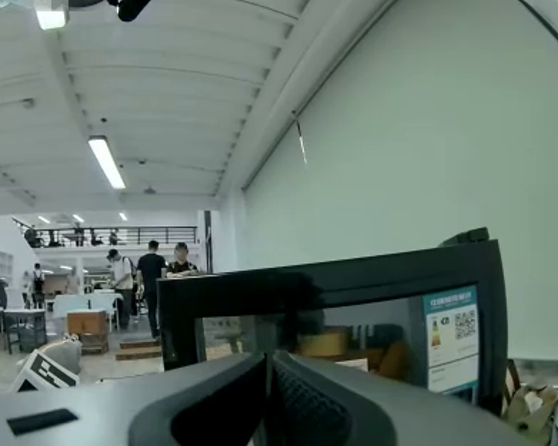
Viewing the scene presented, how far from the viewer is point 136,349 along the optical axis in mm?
2660

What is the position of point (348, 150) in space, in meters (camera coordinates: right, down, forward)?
(0.467, -0.494, 1.393)

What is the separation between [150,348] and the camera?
2784mm

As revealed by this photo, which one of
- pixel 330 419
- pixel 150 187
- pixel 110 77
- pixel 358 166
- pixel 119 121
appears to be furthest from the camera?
pixel 150 187

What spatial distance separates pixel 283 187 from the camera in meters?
2.236

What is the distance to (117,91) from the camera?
1.664 m

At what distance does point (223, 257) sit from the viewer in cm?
362.0

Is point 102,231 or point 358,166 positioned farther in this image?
point 102,231

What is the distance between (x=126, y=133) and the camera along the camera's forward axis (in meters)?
2.216

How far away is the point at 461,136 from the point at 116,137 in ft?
10.543

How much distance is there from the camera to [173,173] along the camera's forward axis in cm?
323.5

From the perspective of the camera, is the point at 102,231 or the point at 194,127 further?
the point at 102,231

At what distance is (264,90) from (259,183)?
115.8cm

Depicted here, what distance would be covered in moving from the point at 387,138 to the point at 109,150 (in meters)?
2.598

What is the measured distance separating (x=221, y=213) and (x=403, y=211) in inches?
125.78

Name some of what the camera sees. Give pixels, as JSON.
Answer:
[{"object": "fridge", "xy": [388, 302]}]

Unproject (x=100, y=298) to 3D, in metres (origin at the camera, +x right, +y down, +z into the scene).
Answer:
(-3.259, 1.300, 3.067)

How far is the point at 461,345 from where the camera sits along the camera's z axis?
0.551ft
